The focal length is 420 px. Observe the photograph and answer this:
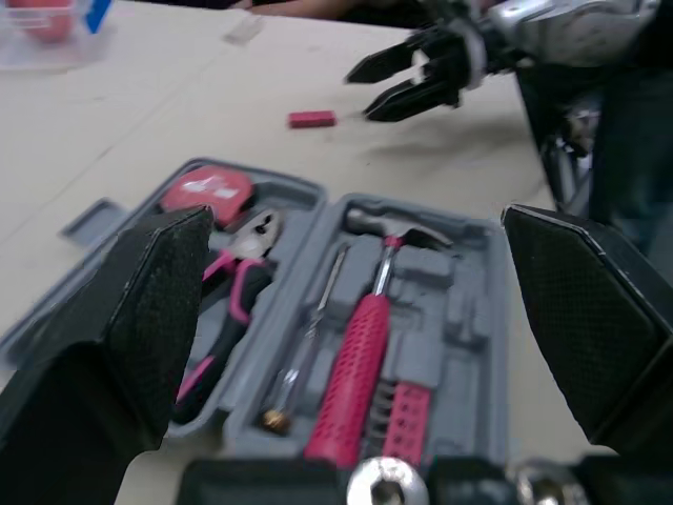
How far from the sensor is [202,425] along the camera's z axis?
0.602 feet

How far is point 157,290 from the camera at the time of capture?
66 millimetres

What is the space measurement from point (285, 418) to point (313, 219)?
0.143 metres

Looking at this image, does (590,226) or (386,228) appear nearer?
(590,226)

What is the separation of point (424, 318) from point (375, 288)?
0.034 meters

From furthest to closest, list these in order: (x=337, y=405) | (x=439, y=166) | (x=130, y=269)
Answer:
1. (x=439, y=166)
2. (x=337, y=405)
3. (x=130, y=269)

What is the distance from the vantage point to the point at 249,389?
19.7 cm

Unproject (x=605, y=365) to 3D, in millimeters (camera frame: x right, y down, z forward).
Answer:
(42, 18, 63)

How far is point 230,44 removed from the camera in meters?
0.582

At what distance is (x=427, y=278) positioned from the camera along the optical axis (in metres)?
0.262

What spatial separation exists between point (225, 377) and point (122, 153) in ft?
0.962

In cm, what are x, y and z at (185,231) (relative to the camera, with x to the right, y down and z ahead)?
(-3.0, -0.4, 8.0)

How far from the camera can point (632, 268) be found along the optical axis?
6.3cm

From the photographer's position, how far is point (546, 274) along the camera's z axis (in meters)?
0.080

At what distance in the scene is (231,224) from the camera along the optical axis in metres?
0.286

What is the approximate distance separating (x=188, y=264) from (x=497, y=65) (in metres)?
0.369

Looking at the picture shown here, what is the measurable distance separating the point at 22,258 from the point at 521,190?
0.413 meters

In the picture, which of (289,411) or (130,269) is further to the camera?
(289,411)

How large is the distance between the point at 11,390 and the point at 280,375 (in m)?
0.164

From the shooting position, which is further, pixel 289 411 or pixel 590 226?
pixel 289 411

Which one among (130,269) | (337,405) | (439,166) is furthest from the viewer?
(439,166)

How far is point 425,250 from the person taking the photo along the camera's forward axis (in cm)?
27.2

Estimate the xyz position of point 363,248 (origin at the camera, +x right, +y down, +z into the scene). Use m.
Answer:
(0.018, -0.003, 0.276)
